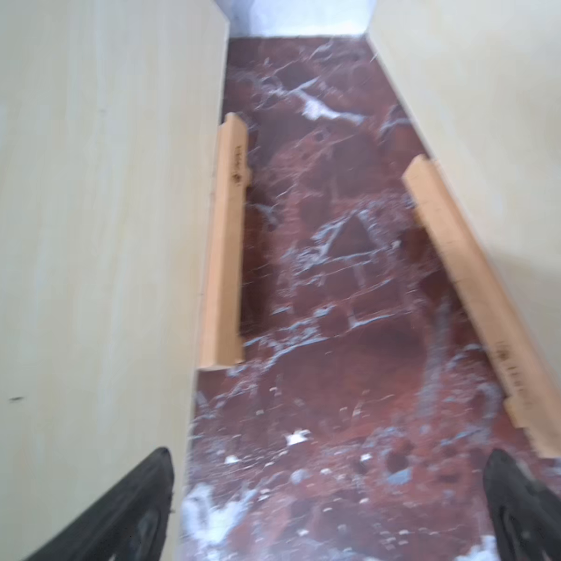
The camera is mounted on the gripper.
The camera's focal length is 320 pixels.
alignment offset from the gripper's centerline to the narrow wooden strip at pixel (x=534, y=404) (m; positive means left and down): [-0.117, 0.049]
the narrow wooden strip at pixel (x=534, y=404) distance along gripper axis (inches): 2.7
